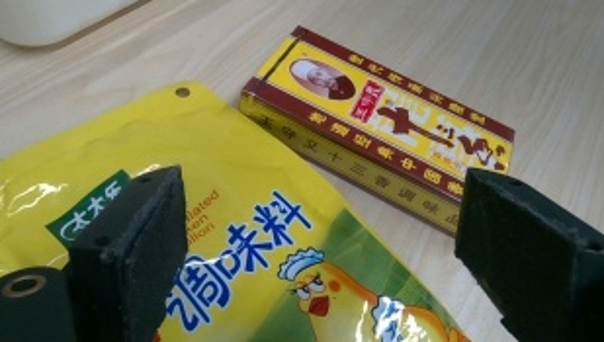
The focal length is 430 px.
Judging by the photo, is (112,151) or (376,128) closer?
(112,151)

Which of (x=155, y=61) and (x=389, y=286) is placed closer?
(x=389, y=286)

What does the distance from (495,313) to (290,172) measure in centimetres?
10.3

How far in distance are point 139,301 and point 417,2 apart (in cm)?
29.0

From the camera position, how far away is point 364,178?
0.19m

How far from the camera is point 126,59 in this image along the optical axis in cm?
21.2

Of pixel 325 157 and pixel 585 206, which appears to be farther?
pixel 585 206

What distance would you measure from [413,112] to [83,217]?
0.15 metres

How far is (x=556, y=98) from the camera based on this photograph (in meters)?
0.27

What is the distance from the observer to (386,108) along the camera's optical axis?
198mm

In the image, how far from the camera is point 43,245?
0.452 ft

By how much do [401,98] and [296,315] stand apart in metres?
0.12

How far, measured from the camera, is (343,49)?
0.21 m

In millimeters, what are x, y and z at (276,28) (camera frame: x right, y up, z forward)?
(-15, 85, 251)

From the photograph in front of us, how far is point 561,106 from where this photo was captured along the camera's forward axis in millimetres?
270

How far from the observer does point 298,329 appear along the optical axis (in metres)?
0.13

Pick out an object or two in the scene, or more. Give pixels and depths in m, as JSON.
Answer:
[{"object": "pouch", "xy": [262, 256], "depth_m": 0.144}]

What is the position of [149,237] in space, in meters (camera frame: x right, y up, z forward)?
(-0.028, -0.012, 0.076)
